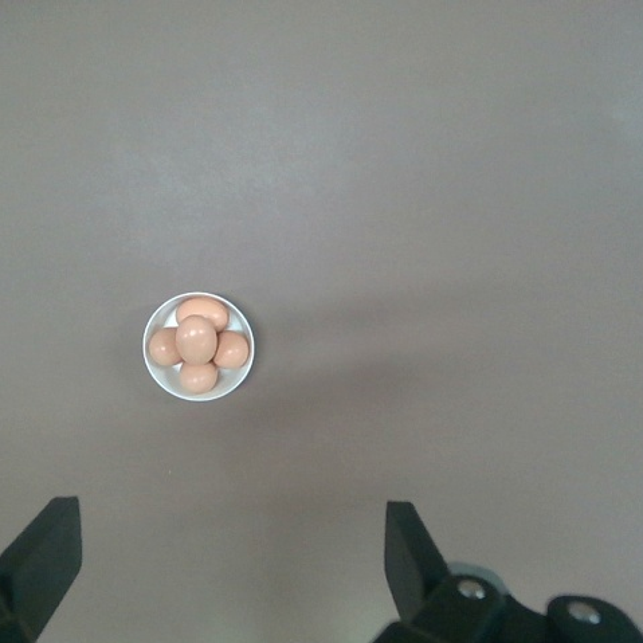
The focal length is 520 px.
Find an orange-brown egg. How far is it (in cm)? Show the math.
Position in the image: (234, 349)
Opposite edges: (228, 367), (236, 333)
Apparent span = √((236 − 228)² + (367 − 333)²) = 35 px
True span ≈ 3.8 cm
Depth = focal length × true span ÷ apparent span = 520 × 3.8 ÷ 35 = 56.5 cm
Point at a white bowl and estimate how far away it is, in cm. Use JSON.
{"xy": [163, 318], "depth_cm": 58.2}
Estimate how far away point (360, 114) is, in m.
0.56
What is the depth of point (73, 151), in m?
0.57
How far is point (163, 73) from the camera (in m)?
0.56
